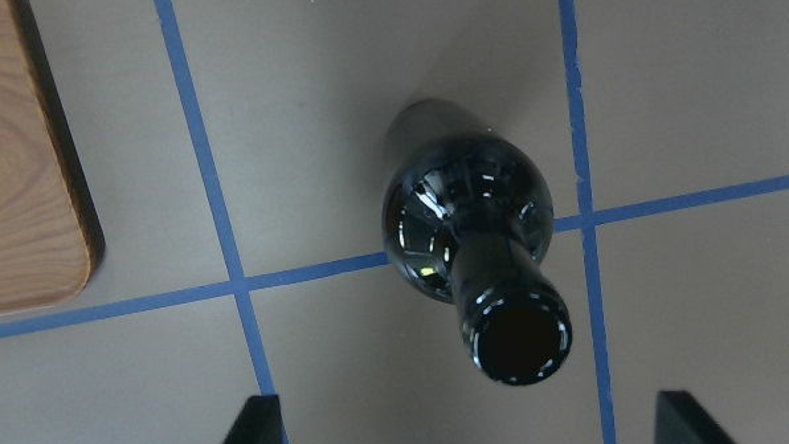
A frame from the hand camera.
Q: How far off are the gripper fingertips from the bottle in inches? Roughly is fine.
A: The bottle is 3 inches away.
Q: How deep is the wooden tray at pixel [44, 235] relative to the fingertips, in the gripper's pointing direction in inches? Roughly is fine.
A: Around 9 inches forward.
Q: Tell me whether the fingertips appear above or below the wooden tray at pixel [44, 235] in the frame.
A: The fingertips appear below the wooden tray at pixel [44, 235] in the frame.
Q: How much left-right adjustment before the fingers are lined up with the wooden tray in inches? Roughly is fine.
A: That's 10 inches to the left.
